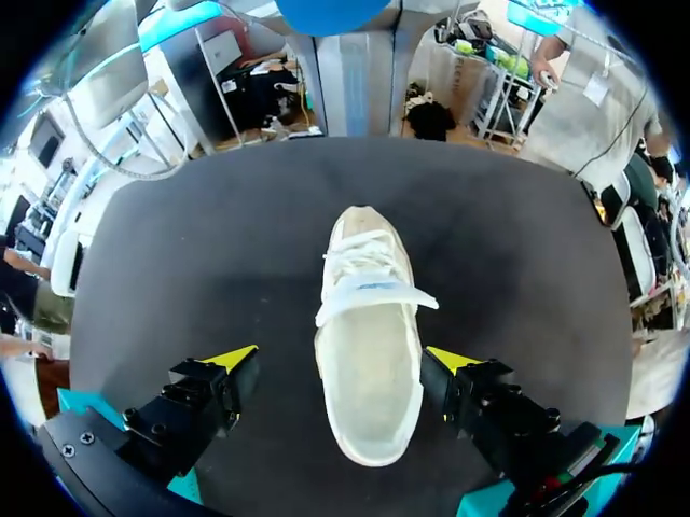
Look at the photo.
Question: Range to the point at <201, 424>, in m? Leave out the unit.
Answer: 0.046

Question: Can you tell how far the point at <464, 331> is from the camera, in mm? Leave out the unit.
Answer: 261

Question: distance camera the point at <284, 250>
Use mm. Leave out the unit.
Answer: 328

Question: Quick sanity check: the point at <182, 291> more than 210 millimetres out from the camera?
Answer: Yes

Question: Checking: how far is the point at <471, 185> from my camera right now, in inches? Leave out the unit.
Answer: 14.0

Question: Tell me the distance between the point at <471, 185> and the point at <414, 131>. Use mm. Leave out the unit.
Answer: 1495

